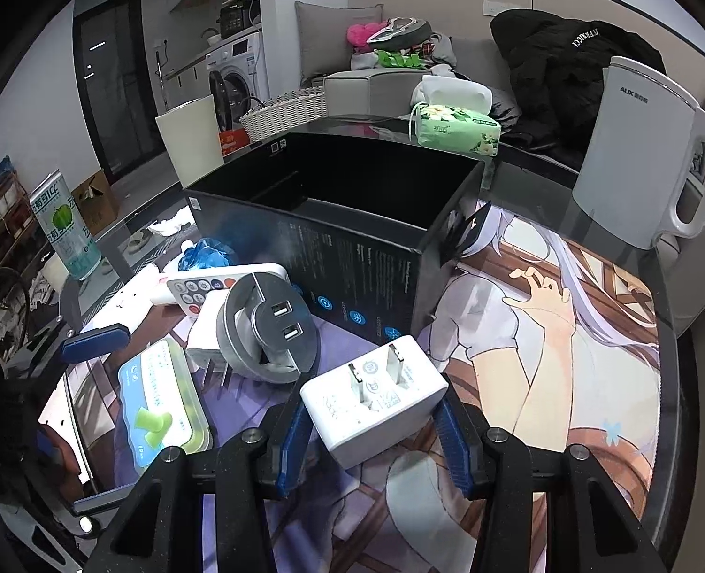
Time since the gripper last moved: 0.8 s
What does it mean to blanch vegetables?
Boil briefly, then cool in ice water
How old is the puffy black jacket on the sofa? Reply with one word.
Unknown
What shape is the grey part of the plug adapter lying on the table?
The grey part of the adapter is round, like a thick disc.
How far away does the white plug charger at (373, 400) sit from the point where this was shot (cm)? Digits only.
8
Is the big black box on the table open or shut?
The big black box is open at the top.
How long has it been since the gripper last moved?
It has been 0.8 seconds since the gripper last moved.
